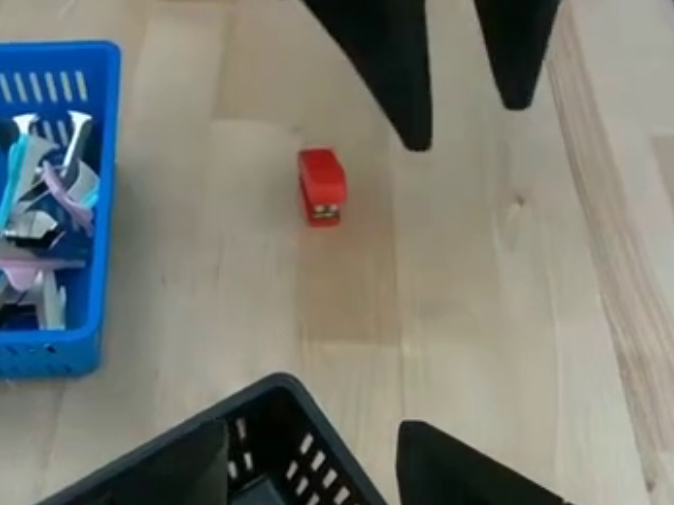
gap between jaw tips and the black basket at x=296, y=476? Roughly is fine.
That's about 0.13 meters.
